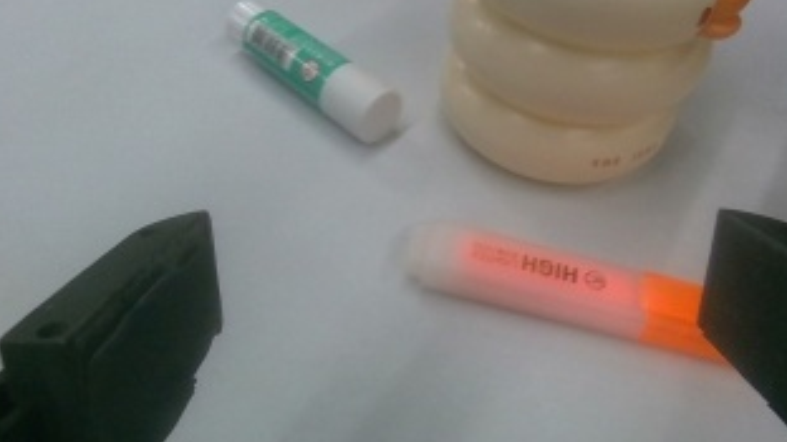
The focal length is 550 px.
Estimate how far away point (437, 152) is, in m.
0.238
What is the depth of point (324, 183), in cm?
22.3
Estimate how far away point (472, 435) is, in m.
0.163
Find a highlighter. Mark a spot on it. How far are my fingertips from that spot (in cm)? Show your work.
Where the fingertips would meet: pixel (453, 236), depth ≈ 11.4 cm
Highlighter: pixel (510, 274), depth ≈ 18.4 cm
Forward = object depth − fingertip depth = 18.4 − 11.4 = 7.0 cm
Right of the fingertips ≈ 2.5 cm
Down from the fingertips ≈ 1.7 cm
Straight-line distance = √(forward² + right² + down²) = √(7.0² + 2.5² + 1.7²) = 7.6 cm
